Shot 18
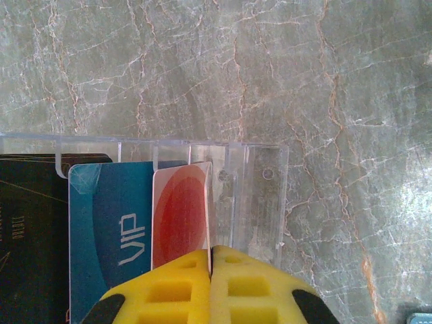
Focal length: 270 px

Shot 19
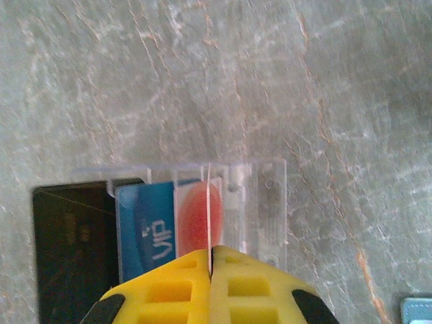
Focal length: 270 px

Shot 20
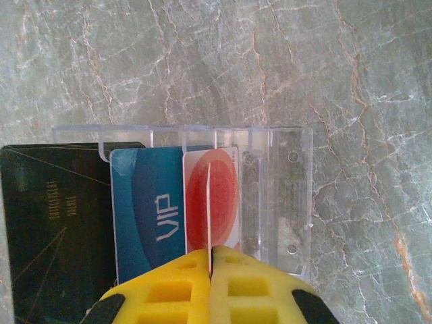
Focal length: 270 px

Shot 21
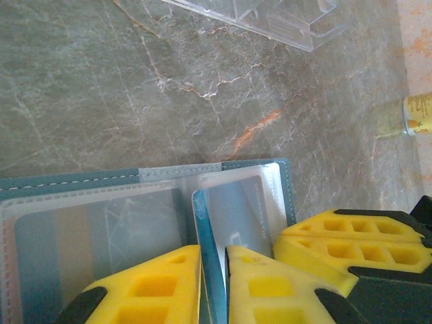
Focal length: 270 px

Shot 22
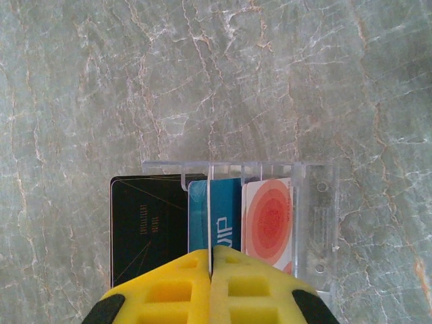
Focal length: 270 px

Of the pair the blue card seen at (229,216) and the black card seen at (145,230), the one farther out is the blue card.
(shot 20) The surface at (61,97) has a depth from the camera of 22.3 centimetres.
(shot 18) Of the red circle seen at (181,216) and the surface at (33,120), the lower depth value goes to the red circle seen at (181,216).
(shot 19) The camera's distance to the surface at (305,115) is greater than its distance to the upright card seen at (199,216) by 3.6 centimetres.
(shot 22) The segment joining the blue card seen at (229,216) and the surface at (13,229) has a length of 29.7 centimetres.
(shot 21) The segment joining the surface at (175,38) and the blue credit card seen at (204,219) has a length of 8.0 centimetres.
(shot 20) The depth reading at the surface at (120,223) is 10.6 centimetres.
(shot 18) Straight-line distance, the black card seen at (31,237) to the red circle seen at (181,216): 5.7 centimetres.
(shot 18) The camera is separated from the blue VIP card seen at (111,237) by 10.2 centimetres.
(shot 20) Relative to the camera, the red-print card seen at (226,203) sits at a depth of 14.3 centimetres.
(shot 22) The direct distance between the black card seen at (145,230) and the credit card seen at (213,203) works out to 3.7 centimetres.
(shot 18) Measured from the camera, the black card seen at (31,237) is 9.1 centimetres away.
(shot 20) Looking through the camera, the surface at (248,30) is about 17.2 centimetres away.
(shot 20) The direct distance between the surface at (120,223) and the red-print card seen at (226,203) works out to 5.8 centimetres.
